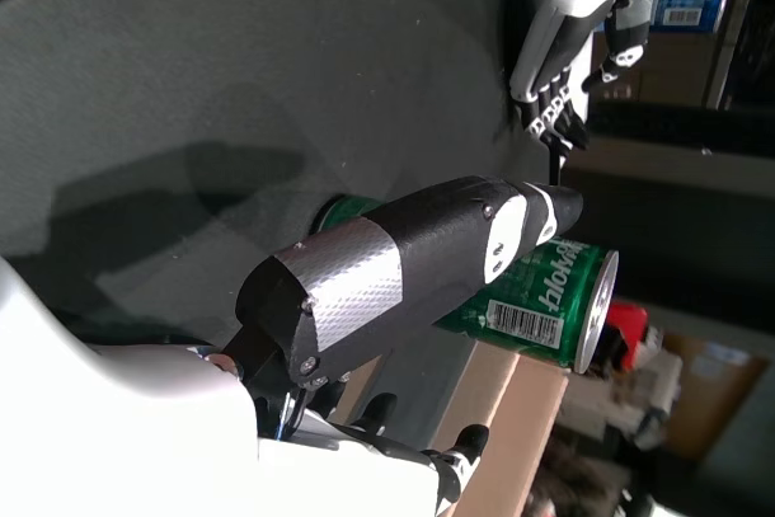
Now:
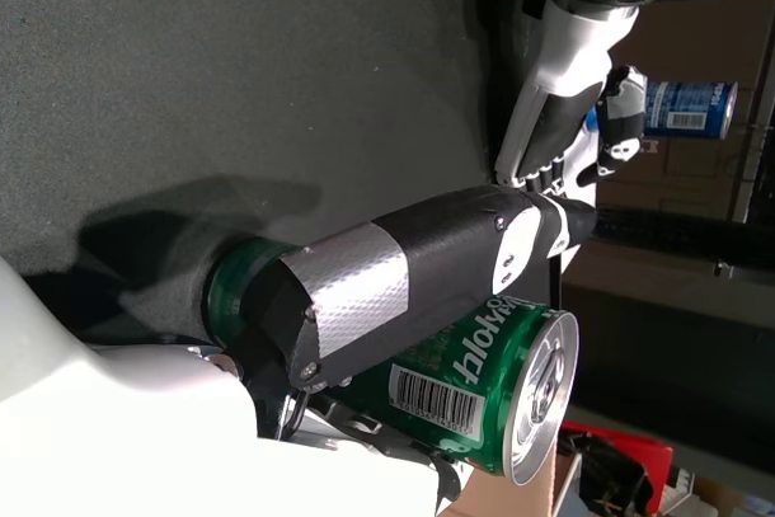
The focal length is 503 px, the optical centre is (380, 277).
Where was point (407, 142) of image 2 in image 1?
[442, 81]
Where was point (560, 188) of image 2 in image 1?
[566, 95]
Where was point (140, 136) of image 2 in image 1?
[261, 130]
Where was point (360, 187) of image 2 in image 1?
[409, 131]
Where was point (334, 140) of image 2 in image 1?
[390, 94]
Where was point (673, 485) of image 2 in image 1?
[644, 342]
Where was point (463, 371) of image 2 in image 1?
[546, 302]
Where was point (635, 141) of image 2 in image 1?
[639, 48]
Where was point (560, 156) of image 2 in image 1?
[568, 65]
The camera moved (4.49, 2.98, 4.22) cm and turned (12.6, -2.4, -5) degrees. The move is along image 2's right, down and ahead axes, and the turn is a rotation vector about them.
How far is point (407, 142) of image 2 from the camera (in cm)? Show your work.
In image 1: (442, 81)
Lens distortion: small
Without the rotation = (442, 81) rotated by (-12.6, 2.4, 5) degrees = (471, 206)
Parallax in x = 471 - 407 = 64 px
Pixels from centre = 471 - 380 = 91 px
Depth = (focal length * move right - pixels from centre * move ahead) / parallax = (503 * 4.49 - 91 * 4.22) / 64 = (2258.47 - 384.02) / 64 = 1874.45 / 64 = 29.3 cm
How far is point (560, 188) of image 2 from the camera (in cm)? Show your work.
In image 1: (566, 95)
Lens distortion: small
Without the rotation = (566, 95) rotated by (-12.6, 2.4, 5) degrees = (591, 227)
Parallax in y = 227 - 188 = 39 px
Pixels from centre = 227 - 277 = -50 px
Depth = (focal length * move down - pixels from centre * move ahead) / parallax = (503 * 2.98 - (-50) * 4.22) / 39 = (1498.94 - (-211)) / 39 = 1709.94 / 39 = 43.8 cm
